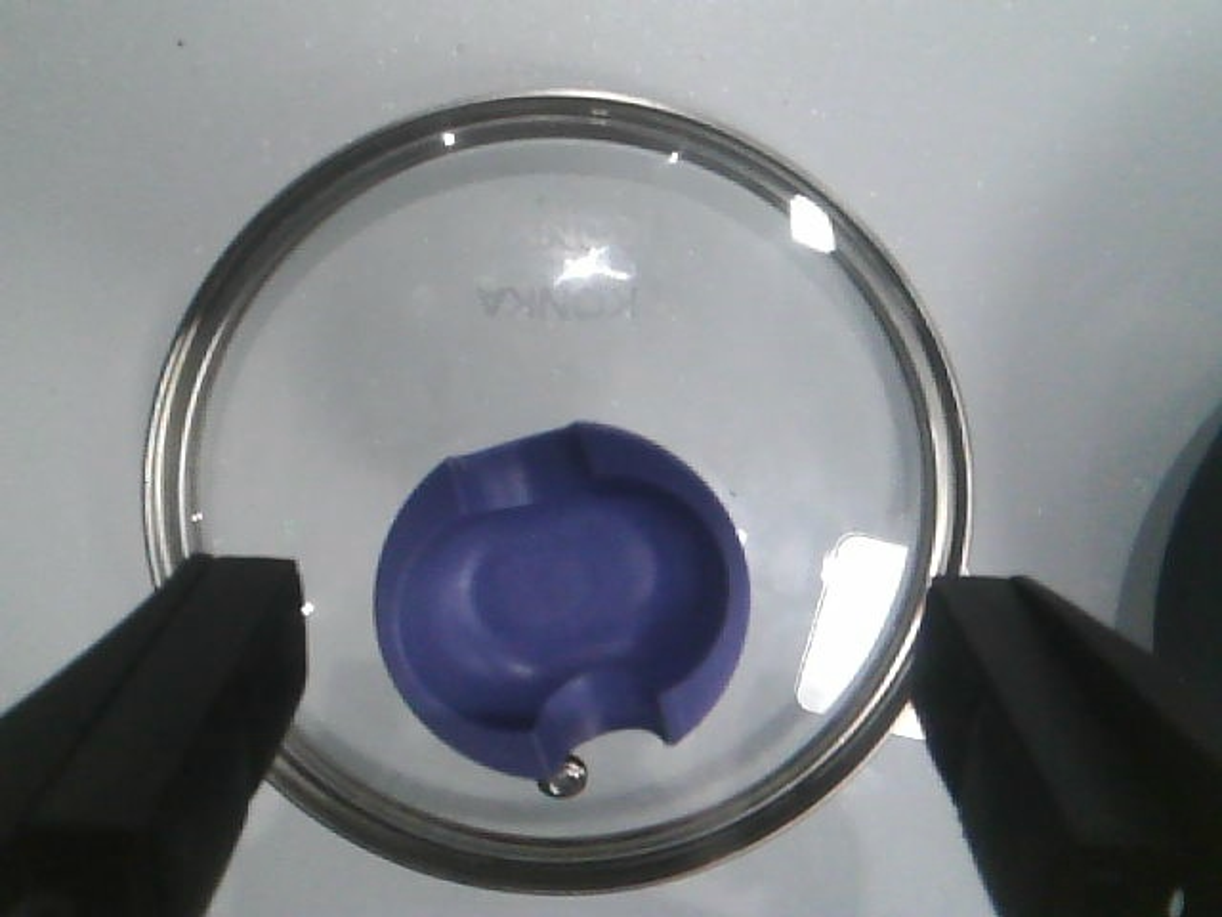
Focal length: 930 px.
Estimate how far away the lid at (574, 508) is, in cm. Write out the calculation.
Real span ≈ 17.6 cm
Edges: (362, 141), (764, 835)
Span in pixels = √((764 - 362)² + (835 - 141)²) = 802 px
Distance = focal length · real span / span in pixels = 930 · 17.6 / 802 = 20.4 cm
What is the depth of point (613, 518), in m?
0.156
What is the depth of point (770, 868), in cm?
22.3
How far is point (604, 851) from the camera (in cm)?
21.4
